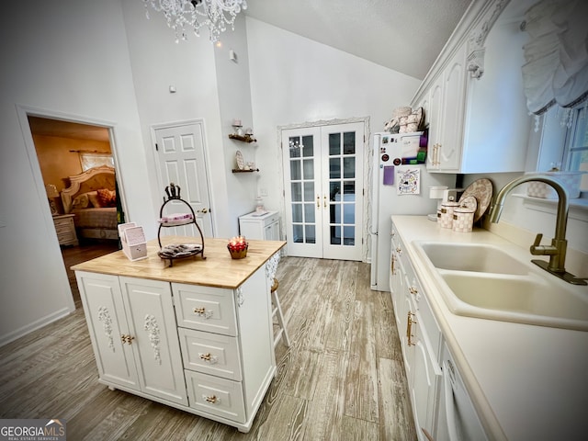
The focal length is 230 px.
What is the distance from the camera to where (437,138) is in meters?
1.81

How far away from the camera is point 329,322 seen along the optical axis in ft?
6.95

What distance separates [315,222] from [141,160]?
274 cm

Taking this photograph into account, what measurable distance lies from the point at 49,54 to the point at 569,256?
4334 millimetres

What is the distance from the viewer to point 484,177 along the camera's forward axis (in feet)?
6.00

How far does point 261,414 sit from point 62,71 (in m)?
3.72

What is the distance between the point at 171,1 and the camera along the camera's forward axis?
177 cm

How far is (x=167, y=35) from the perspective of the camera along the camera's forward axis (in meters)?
2.87

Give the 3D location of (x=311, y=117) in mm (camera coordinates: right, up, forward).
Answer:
(270, 1556, 3389)

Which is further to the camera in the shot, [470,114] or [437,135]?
[437,135]

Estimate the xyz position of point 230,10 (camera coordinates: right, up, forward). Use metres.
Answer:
(-0.54, 1.76, 1.89)

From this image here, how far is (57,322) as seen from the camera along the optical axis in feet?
7.51

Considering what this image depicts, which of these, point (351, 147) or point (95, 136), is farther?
point (95, 136)

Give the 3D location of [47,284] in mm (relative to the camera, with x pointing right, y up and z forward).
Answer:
(-2485, -643, 2268)

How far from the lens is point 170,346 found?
4.04 ft

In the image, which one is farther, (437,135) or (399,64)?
(399,64)

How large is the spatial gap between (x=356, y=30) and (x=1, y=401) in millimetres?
4265

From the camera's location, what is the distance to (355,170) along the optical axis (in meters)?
3.33

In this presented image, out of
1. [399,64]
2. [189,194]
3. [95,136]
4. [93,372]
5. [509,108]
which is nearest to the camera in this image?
[509,108]

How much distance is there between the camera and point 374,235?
2586 mm

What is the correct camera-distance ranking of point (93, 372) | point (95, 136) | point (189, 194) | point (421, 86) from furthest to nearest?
point (95, 136)
point (189, 194)
point (421, 86)
point (93, 372)

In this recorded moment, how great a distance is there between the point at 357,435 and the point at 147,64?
14.3 feet

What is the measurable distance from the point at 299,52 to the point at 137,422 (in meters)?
4.24
